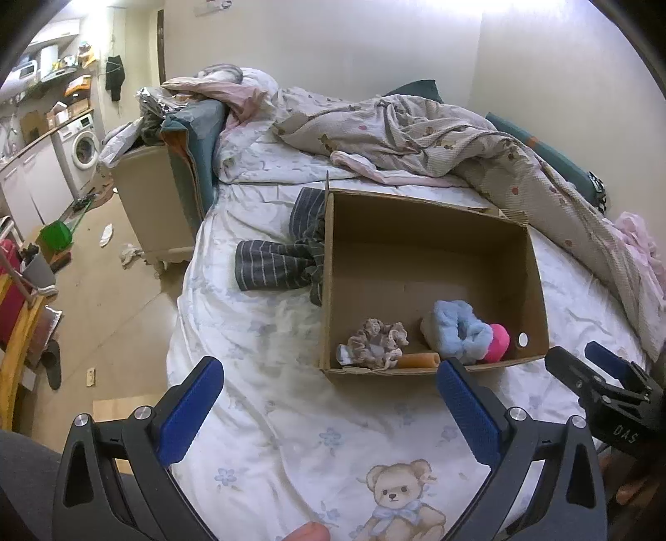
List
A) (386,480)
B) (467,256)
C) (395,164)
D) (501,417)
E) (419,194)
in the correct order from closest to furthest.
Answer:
(501,417), (386,480), (467,256), (419,194), (395,164)

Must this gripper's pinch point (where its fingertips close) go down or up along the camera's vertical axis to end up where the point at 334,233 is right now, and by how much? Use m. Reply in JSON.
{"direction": "up", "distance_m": 0.102}

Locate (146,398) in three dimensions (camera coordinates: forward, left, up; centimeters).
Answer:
(50.8, 49.5, -30.9)

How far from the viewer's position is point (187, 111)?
390 millimetres

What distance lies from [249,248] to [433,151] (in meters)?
0.623

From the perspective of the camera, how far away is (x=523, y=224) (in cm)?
28.1

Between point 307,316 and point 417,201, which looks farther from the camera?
point 307,316

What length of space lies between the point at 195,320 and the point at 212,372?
26.4 centimetres

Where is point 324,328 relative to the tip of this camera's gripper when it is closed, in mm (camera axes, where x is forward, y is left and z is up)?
(89, 5, -4)

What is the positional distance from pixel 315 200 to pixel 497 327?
1.215ft

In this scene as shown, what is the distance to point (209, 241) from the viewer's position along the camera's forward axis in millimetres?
436

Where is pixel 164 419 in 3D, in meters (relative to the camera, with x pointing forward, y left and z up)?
(0.061, 0.053, -0.044)

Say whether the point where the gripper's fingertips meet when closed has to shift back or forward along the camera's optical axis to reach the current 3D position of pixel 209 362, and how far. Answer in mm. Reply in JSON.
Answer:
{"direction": "back", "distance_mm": 33}

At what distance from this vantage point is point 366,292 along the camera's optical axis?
33.9cm

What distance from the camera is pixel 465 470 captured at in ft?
0.686

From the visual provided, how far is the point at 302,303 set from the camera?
1.179 ft

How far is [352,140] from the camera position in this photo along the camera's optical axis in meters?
0.692

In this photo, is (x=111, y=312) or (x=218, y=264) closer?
(x=218, y=264)

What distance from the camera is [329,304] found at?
0.227 m

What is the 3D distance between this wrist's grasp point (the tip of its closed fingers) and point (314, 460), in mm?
175

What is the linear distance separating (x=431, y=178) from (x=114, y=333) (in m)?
1.317

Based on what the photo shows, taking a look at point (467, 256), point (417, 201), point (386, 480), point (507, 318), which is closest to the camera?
point (386, 480)

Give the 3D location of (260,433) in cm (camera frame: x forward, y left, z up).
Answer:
(23.4, 7.5, -16.2)

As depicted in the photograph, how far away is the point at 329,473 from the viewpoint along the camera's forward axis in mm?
211

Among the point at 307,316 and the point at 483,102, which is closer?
the point at 307,316

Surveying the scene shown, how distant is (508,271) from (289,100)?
3.281ft

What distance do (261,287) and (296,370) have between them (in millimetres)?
139
